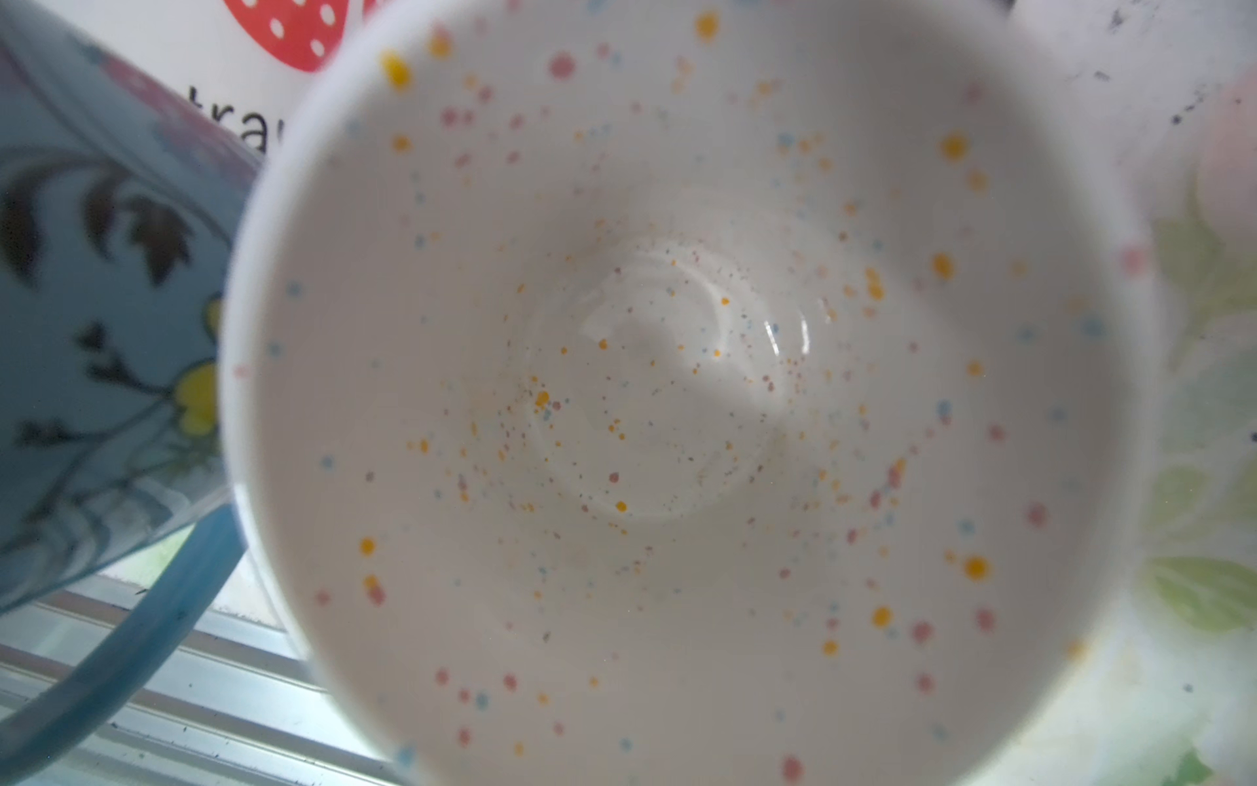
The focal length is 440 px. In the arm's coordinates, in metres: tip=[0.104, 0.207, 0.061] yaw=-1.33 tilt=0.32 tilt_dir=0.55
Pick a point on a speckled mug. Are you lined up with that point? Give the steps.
Speckled mug: pixel (679, 374)
Where the gripper would land: (627, 547)
Error right in the image ≈ 0.016 m
Error up in the image ≈ 0.055 m
Image right, in the arm's axes = (cos(yaw), sin(yaw)) = (cos(-1.33), sin(-1.33)) = (0.238, -0.971)
Image up, in the arm's axes = (-sin(yaw), cos(yaw)) = (0.971, 0.238)
Move = error right * image right + error up * image up = 0.016 * (0.238, -0.971) + 0.055 * (0.971, 0.238) = (0.057, -0.002) m
Goal = tip + move = (0.104, 0.207) + (0.057, -0.002) = (0.161, 0.205) m
Distance to move = sqrt(0.057^2 + (-0.002)^2) = 0.057 m
Lined up (within 0.02 m)? 0.057 >= 0.02, so no
